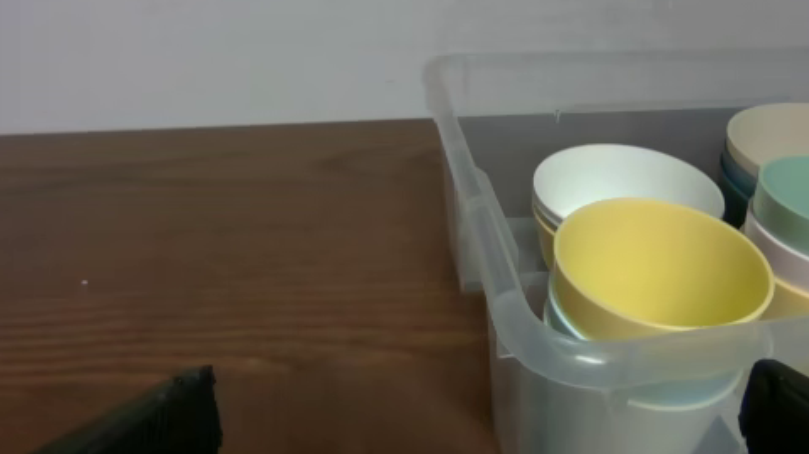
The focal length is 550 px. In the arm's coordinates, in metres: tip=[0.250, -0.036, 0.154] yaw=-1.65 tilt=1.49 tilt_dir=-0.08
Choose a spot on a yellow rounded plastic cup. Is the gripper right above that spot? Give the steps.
Yellow rounded plastic cup: at (659, 272)
Where the gripper would land: below the picture
Gap right in the picture ≈ 0.082 m
Gap up in the picture ≈ 0.114 m
Picture right, in the arm's axes = (cos(yaw), sin(yaw)) = (cos(-1.65), sin(-1.65)) = (-0.079, -0.997)
Picture up, in the arm's axes = (-sin(yaw), cos(yaw)) = (0.997, -0.079)
Move = gap right · picture right + gap up · picture up = 0.082 · (-0.079, -0.997) + 0.114 · (0.997, -0.079) = (0.107, -0.091) m
Target = tip + move = (0.250, -0.036) + (0.107, -0.091) = (0.357, -0.127) m
Distance to move = √(0.107² + (-0.091)²) = 0.140 m
Lined up (within 0.02 m)? 0.140 ≥ 0.02, so no
